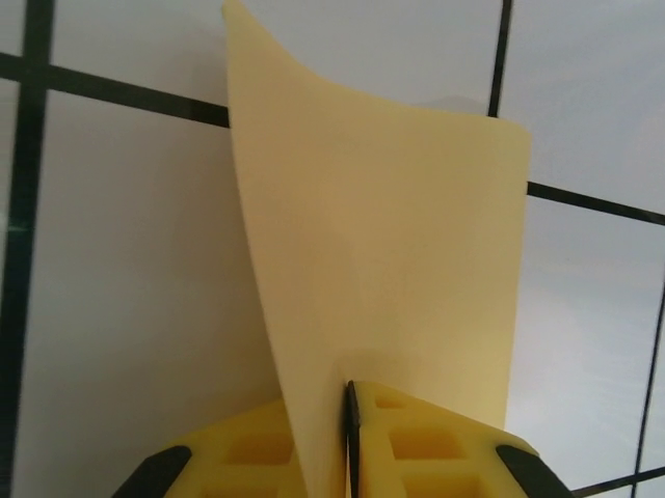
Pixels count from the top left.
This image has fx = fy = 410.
Of the surface at <548, 387> and the paper plane at <395, 250>, is the latter farther from the camera?
Answer: No.
Of the surface at <604, 312> and the surface at <503, 99>, is the latter farther from the camera?
Answer: No.
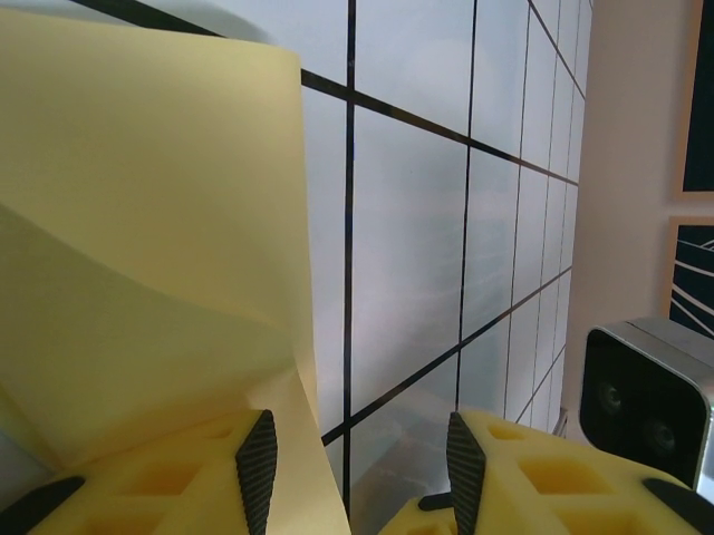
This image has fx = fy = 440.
Of the sheet at <146, 224> and the surface at <341, 148>, is the latter farther from the camera?
Answer: Yes.
Of the surface at <359, 88> and the surface at <478, 118>, is the latter farther from the camera?
Answer: Yes.
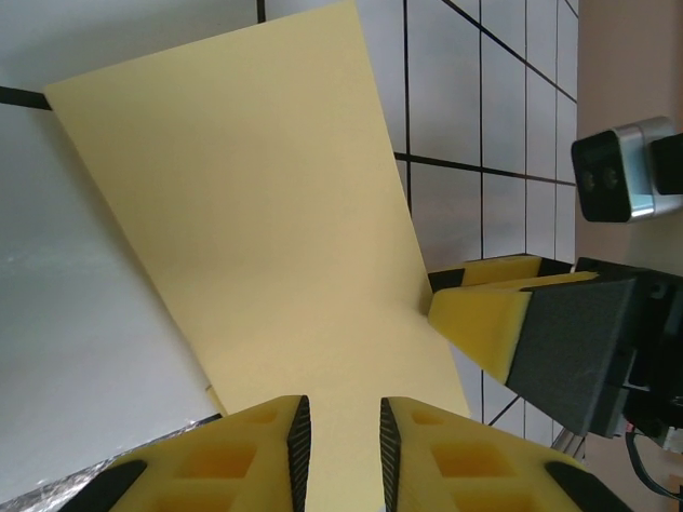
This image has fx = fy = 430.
Of the sheet at <266, 214> and the surface at <441, 494>, is the latter farther from the camera?
Answer: No.
Of the surface at <44, 285> and the surface at <411, 92>, is the latter farther from the camera?
Answer: Yes.
